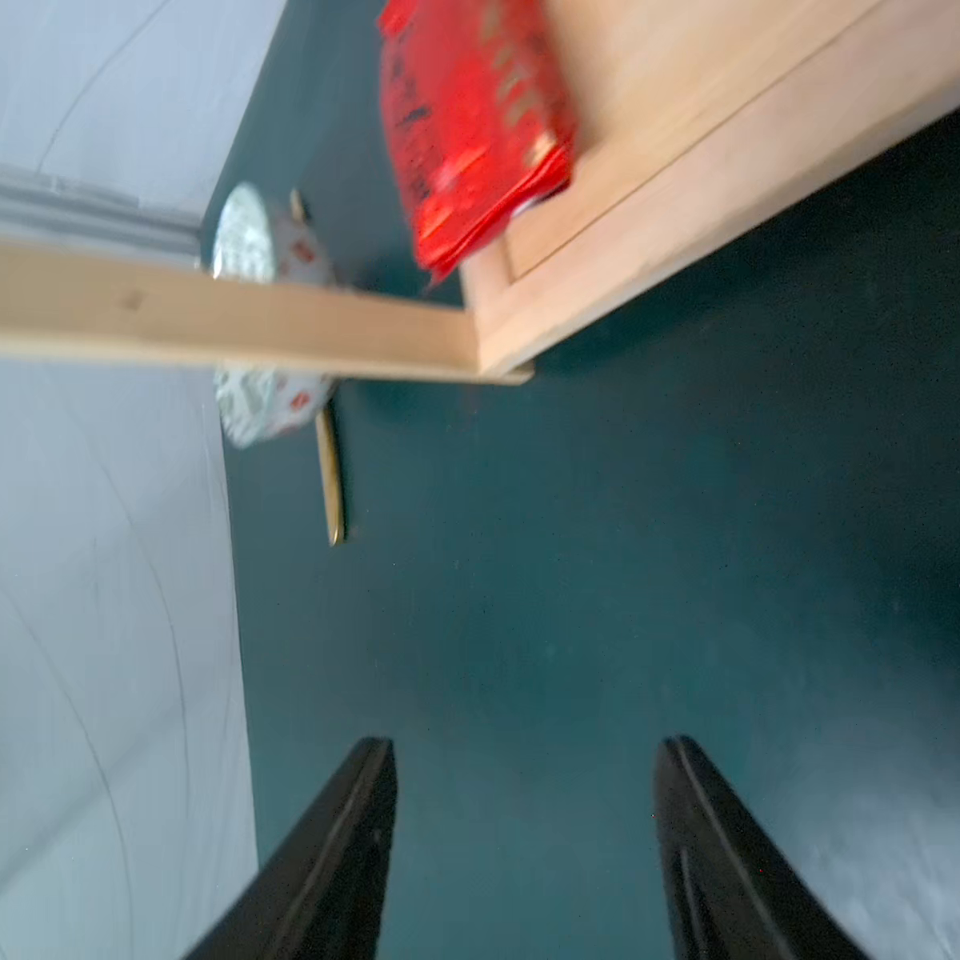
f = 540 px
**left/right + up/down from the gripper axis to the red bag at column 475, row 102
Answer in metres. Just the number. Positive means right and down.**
[-0.010, -0.105]

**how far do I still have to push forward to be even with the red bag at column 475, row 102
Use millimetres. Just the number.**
102

